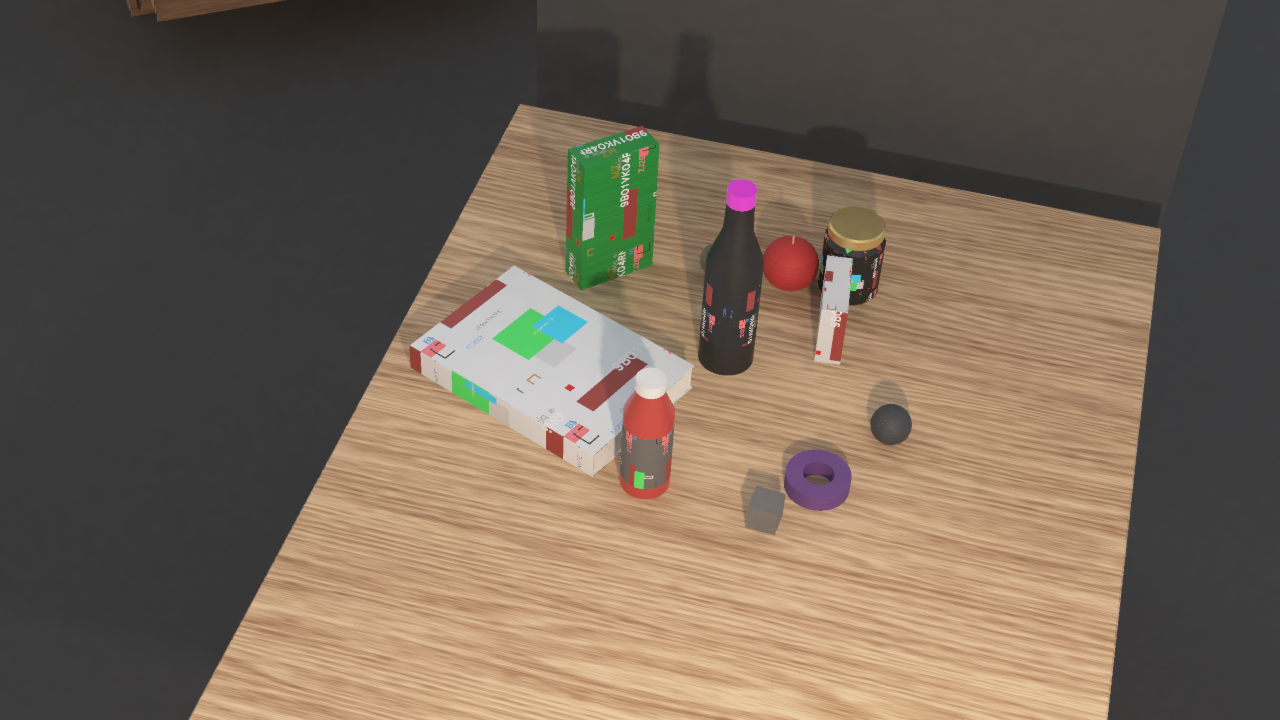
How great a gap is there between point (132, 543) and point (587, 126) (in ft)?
2.94

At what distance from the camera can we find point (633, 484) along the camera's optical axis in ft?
6.27

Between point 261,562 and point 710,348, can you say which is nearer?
point 710,348

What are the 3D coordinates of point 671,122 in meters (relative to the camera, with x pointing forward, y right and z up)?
(2.487, 0.041, 0.308)

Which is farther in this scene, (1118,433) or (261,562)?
(261,562)

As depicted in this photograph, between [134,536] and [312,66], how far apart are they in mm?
1149

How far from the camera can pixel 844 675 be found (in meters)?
1.77

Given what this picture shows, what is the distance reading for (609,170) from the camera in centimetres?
204.9

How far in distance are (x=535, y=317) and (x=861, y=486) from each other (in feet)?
1.30

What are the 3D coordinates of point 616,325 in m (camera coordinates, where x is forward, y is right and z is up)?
(2.060, -0.025, 0.037)

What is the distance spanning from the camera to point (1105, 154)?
234.7 cm

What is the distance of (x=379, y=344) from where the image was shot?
9.808 feet

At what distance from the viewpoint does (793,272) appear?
6.958 feet

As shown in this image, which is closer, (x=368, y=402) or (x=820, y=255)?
(x=368, y=402)

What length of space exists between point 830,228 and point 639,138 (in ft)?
0.76

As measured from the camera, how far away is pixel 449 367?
2002 millimetres

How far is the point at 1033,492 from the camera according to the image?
1.95m
